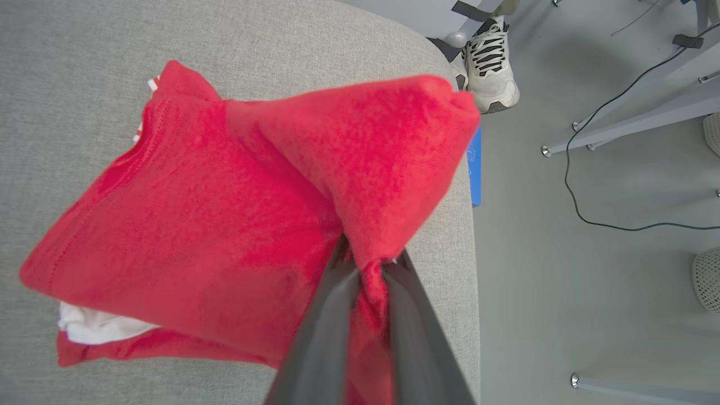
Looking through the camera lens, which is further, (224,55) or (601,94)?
(601,94)

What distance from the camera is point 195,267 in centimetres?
15.4

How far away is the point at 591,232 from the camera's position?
94.7cm

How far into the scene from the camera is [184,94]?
0.181 meters

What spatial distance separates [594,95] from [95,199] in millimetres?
1583

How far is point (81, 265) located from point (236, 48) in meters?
0.190

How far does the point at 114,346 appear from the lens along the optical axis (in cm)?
15.3

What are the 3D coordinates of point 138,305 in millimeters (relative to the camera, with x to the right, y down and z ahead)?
(-120, 57, 148)

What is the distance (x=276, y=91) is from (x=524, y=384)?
94.2 cm

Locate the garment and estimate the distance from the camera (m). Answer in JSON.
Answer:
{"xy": [214, 225], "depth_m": 0.160}

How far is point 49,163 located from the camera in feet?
0.539

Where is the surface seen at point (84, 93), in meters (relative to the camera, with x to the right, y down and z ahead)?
(-0.187, -0.073, 0.180)

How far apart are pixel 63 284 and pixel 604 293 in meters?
1.265

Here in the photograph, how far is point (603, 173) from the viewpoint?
103.7cm

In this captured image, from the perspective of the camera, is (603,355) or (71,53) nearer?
(71,53)

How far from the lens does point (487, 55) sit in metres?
0.646

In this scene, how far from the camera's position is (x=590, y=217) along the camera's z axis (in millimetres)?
964

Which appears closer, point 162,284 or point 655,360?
point 162,284

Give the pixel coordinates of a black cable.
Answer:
(566,183)
